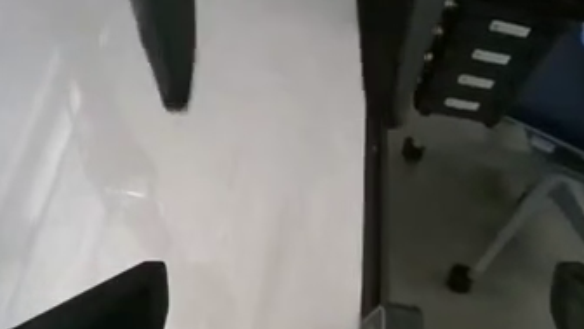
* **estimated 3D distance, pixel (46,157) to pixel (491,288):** 1.207 m
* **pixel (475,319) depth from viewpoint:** 1.317 m
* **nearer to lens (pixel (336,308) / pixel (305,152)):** pixel (336,308)
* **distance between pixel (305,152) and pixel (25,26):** 0.264 m
